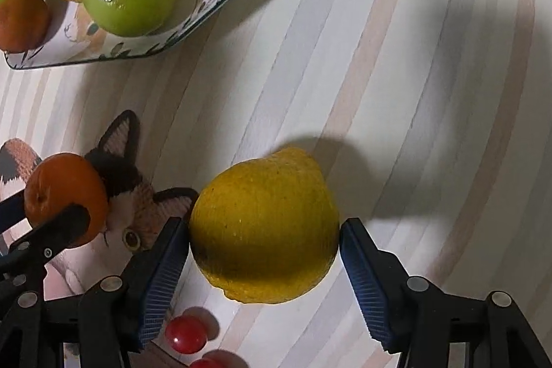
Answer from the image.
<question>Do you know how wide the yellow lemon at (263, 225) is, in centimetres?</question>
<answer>My estimate is 5.5 centimetres.</answer>
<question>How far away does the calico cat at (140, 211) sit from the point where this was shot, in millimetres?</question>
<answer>Close to 184 millimetres.</answer>
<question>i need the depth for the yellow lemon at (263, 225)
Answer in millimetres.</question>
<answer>Close to 97 millimetres.</answer>
